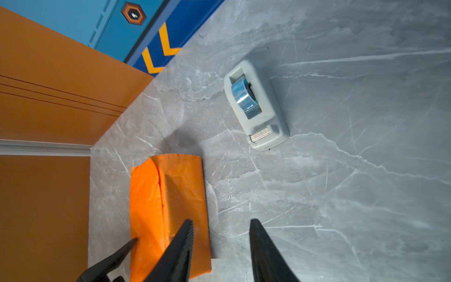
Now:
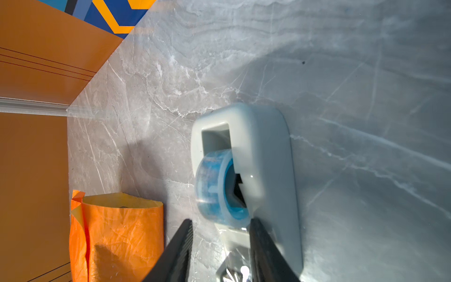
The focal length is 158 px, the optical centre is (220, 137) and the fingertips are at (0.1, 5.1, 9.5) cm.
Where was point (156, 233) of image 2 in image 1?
[199, 175]
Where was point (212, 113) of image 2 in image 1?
[233, 68]
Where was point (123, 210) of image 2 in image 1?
[179, 154]
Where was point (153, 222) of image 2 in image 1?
[197, 166]
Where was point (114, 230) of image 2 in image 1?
[175, 166]
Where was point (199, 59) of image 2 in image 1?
[216, 65]
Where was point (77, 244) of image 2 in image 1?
[147, 187]
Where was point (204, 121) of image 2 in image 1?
[229, 73]
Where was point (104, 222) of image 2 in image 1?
[168, 161]
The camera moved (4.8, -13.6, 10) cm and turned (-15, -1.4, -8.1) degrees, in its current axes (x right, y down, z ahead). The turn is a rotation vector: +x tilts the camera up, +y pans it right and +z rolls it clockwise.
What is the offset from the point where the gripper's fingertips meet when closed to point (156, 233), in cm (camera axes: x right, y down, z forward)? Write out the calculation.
Match in image 1: (199, 175)
Lens distortion: small
Corrected for the turn = (199, 175) rotated by (15, 1.4, 8.1) degrees = (201, 130)
Shift in y = 130 − 233 = -103 px
Pixels from centre = 130 − 137 = -7 px
Depth = (focal length × move down − pixels from centre × move ahead) / shift = (158 × (-13.6) − (-7) × 10) / (-103) = (-2148.8 − (-70)) / (-103) = -2078.8 / (-103) = 20.2 cm
Right of the camera ≈ -8.2 cm
Down from the camera ≈ 11.4 cm
From the fingertips = (right, down, depth) − fingertips = (-8.2, 11.4, 20.2) − (0.1, 5.1, 9.5) = (-8.3, 6.3, 10.7) cm
Between the fingers? no
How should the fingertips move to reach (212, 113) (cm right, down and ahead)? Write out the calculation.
Match in image 1: (233, 68)
Lens distortion: small, but non-square pixels can throw off triangulation
Depth ≈ 10.1 cm
Right of the camera = (x − centre x) × depth / focal length = (212 − 220) × 10.1 / 158 = -0.5 cm
Down from the camera = (y − centre y) × depth / focal length = (113 − 137) × 10.1 / 158 = -1.5 cm
From the fingertips = (right, down, depth) − fingertips = (-0.5, -1.5, 10.1) − (0.1, 5.1, 9.5) = (-0.6, -6.6, 0.6) cm
Between the fingers? no
